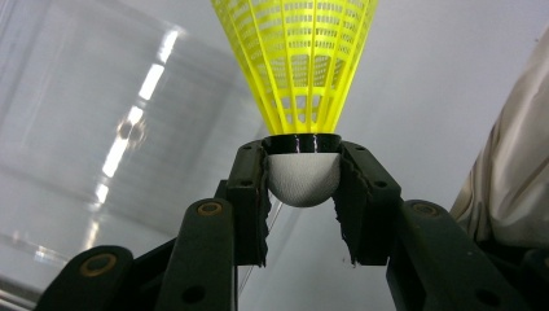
**Question:** Check if the spot at pixel x=517, y=236 is closer to camera than the spot at pixel x=209, y=96.
**Answer:** no

**Question:** The spot at pixel x=385, y=193 from the yellow skirt near x=298, y=61, distance? (Unit: inches) Just the number.
**Answer:** 1.8

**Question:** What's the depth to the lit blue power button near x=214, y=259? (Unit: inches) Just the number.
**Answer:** not visible

